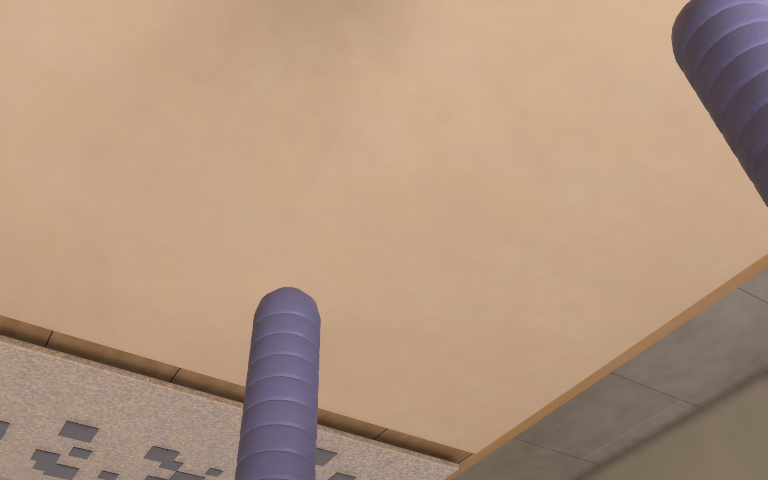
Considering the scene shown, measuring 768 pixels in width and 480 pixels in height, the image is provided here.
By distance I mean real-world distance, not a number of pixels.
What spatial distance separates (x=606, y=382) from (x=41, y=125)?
1940 millimetres

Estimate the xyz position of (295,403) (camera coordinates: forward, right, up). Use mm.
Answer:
(151, -19, -36)

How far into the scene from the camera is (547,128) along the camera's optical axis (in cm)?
47.8

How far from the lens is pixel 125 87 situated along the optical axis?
17.47 inches

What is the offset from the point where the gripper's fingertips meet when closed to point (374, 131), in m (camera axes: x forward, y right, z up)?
(0.337, -0.001, 0.044)

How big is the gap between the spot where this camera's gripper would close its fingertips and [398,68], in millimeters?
313

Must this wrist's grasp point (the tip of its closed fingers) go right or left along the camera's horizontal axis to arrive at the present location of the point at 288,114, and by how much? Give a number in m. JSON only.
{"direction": "left", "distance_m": 0.059}

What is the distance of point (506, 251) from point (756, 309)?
62.79 inches

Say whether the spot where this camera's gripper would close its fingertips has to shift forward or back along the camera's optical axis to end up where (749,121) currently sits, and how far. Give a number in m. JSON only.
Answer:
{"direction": "back", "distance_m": 0.037}

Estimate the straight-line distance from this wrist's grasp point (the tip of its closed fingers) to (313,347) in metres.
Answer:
0.064

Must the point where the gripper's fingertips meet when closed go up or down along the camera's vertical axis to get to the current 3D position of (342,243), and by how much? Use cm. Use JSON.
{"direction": "down", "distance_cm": 3.3}

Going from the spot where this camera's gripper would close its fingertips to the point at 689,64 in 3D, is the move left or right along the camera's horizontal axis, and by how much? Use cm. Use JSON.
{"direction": "right", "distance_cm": 5.7}

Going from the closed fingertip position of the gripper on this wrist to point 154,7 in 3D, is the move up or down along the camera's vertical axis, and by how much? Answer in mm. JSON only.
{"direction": "up", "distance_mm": 106}

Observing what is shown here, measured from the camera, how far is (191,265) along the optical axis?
0.565 meters

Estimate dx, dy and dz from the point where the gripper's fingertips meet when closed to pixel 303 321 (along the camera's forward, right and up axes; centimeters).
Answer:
(3.0, -1.4, -5.0)

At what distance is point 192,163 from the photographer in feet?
1.606

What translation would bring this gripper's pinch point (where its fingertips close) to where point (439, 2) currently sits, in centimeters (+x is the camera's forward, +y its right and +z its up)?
(27.2, 3.8, 11.0)

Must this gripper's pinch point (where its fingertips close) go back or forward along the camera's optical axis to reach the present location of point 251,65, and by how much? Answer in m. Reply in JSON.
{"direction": "forward", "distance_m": 0.298}

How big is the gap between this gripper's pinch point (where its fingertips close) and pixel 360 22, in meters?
0.297

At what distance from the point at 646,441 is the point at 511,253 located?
2.073m
